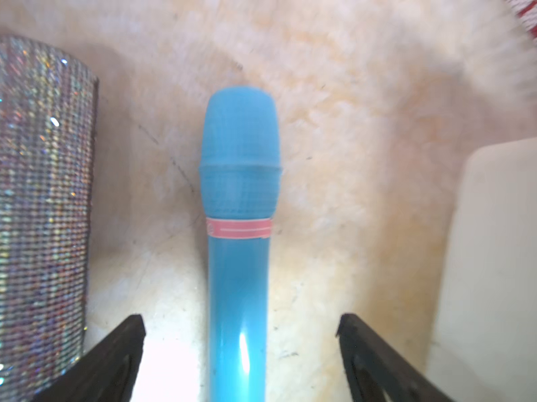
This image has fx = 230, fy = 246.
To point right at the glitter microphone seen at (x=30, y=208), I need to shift 79 millimeters left and 47 millimeters up.
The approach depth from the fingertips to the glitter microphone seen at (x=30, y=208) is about 12 millimeters.
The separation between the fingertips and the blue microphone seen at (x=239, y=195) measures 55 millimeters.
